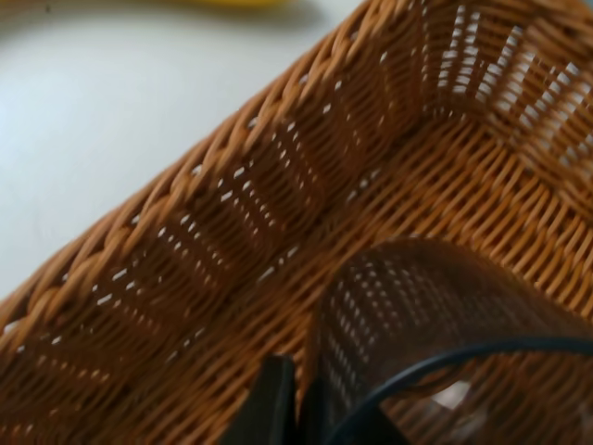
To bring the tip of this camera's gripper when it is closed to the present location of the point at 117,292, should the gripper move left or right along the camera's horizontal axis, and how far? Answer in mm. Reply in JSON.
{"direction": "left", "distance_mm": 56}

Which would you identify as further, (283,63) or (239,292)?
(283,63)

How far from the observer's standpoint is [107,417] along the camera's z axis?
0.109 m

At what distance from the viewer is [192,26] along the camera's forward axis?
250 mm

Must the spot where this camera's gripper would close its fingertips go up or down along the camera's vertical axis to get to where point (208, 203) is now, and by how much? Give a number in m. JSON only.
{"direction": "up", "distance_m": 0.038}

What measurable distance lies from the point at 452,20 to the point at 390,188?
65 mm

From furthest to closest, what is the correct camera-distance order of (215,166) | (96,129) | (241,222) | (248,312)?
(96,129)
(248,312)
(241,222)
(215,166)

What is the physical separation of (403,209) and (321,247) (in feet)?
0.118

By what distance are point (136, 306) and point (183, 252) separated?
0.022m

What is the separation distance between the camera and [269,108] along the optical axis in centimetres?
16.9

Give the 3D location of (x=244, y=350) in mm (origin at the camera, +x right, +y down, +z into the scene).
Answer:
(-18, 45, 204)

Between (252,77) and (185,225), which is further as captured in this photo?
(252,77)

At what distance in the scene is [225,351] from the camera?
204mm

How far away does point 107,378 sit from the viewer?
108mm

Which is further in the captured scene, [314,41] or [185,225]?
[314,41]

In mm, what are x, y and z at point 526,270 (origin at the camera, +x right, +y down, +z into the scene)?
(89, 17, 216)

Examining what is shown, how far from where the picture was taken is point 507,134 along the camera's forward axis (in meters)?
0.226

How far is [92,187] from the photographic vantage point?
0.229 metres

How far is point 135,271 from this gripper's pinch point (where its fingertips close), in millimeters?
69

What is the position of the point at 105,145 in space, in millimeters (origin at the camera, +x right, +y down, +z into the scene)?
(-79, -34, 234)

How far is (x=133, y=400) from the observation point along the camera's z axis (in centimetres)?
19.9

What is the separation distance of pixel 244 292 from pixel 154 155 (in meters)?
0.072

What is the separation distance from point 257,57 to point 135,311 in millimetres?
129

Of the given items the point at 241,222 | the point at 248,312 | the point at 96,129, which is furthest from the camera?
the point at 96,129

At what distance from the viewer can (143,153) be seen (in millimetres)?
234

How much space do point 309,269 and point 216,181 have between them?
64mm

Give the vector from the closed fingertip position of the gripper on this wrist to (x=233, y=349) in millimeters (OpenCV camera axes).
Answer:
(-27, 14, 84)
